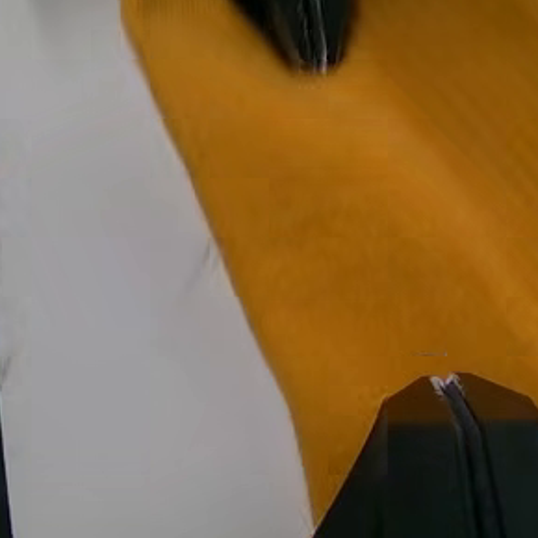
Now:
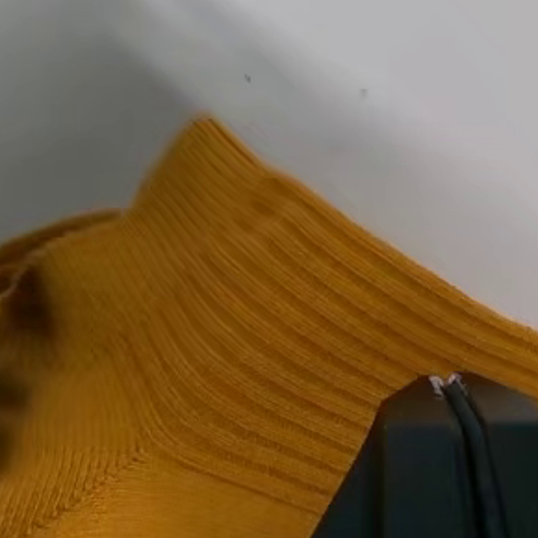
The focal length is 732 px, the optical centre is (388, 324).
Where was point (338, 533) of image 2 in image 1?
on the gripper
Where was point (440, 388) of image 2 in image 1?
on the gripper
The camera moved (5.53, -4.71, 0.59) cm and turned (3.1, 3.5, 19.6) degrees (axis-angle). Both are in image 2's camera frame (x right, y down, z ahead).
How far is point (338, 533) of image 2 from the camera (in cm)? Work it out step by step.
Match in image 1: it moves with the camera, so can't triangulate
Depth by eye ≈ 6.5 cm
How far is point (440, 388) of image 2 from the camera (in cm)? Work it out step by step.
Match in image 1: it moves with the camera, so can't triangulate
Depth by eye ≈ 8.8 cm
